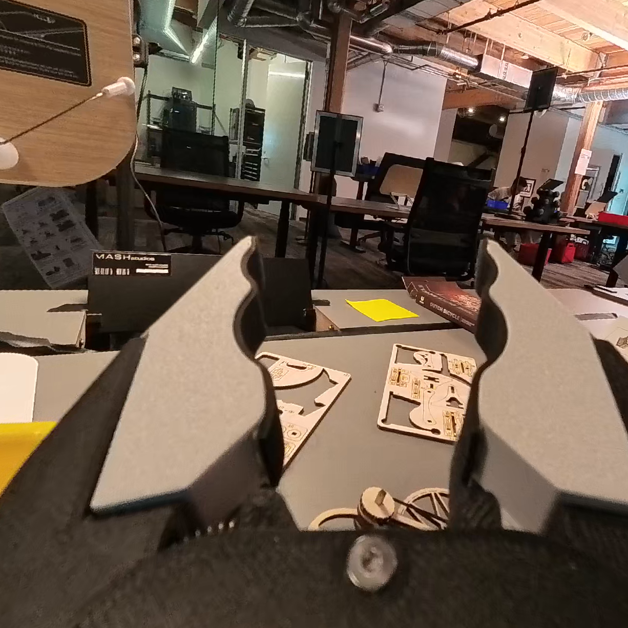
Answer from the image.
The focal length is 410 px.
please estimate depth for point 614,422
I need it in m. Depth: 0.066 metres.
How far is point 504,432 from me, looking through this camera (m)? Depth: 0.068 metres.
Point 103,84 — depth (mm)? It's about 271 millimetres away.
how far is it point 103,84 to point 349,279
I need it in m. approx 3.254 metres
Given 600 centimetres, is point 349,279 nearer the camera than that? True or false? True.
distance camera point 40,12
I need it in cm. It's 25.1 centimetres away.
